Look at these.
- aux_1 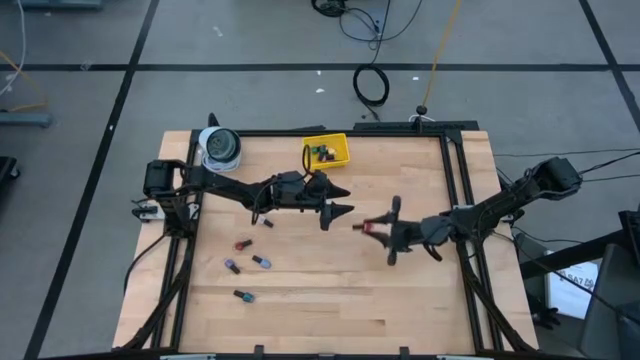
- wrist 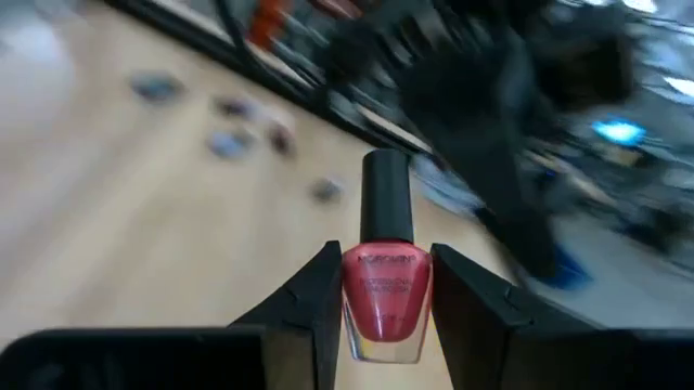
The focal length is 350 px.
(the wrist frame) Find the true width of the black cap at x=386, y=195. 0.6 inches
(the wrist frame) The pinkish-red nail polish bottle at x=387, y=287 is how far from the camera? 3.5 inches
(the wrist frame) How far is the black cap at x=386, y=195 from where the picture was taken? 4.2 inches
